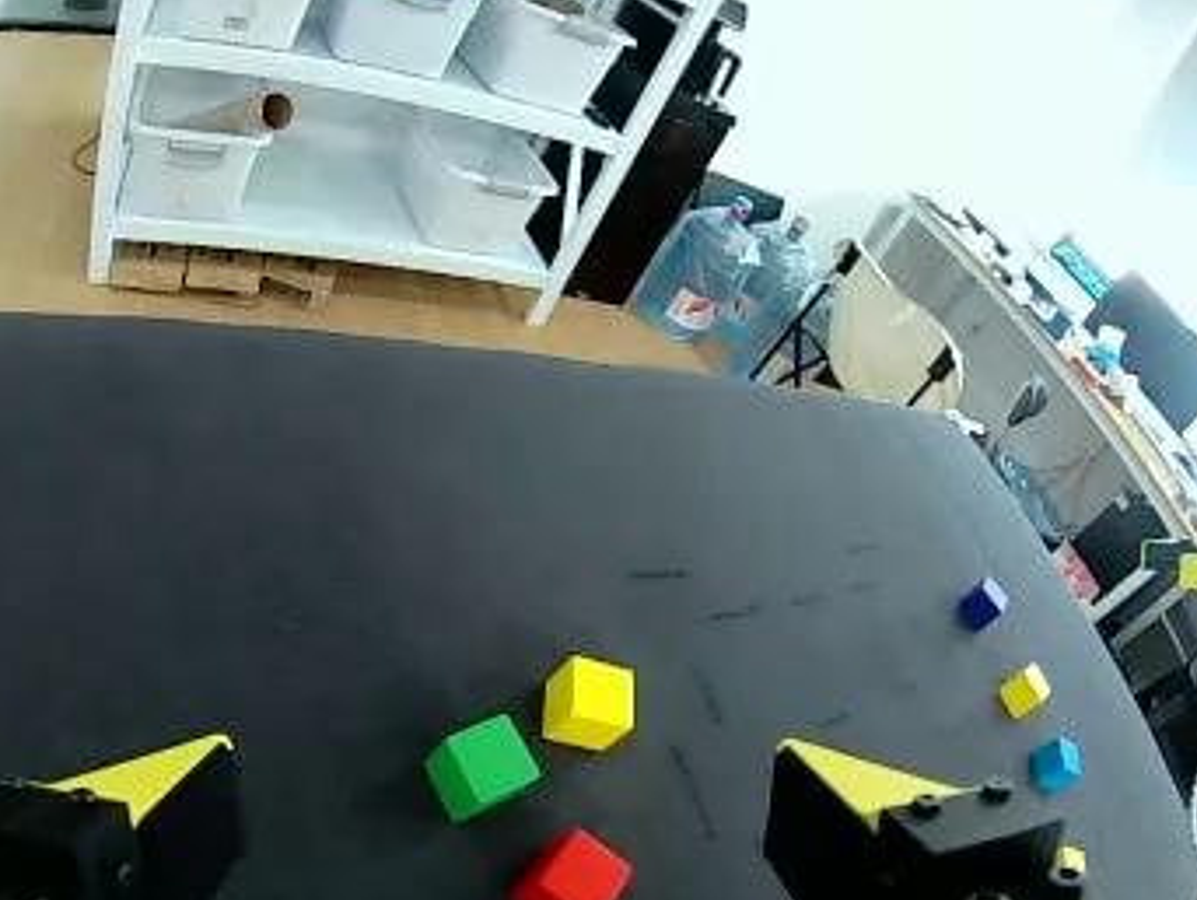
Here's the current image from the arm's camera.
Assess: is the yellow cube near [589, 695] too wide for a finger spread of 1.7 cm? Answer yes or no.

Yes

Which way, up or down in the image, would the red cube near [575, 884] have to slide to end up at the yellow cube near [589, 695]?

up

the move from the green cube near [481, 765] to the red cube near [575, 884] in camera left/right, up/down, forward/back? Give it in cm. A rough figure will do.

4 to the right, 4 down and 2 back

